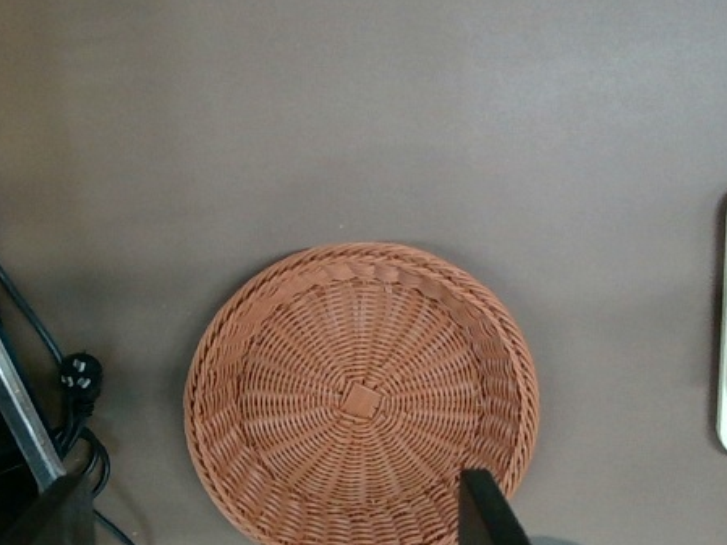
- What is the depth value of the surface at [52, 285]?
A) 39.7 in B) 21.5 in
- B
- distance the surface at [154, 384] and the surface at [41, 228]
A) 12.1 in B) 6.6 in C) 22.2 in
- B
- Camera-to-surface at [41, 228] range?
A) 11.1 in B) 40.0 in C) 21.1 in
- C
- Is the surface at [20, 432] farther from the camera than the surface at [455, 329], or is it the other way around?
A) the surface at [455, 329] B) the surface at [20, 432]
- A
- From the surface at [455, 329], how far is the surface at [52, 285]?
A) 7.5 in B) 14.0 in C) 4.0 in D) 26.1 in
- B
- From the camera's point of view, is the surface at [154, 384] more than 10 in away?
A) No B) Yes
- B
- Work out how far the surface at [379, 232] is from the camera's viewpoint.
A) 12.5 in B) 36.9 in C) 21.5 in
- C
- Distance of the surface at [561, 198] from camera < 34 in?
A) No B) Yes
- B
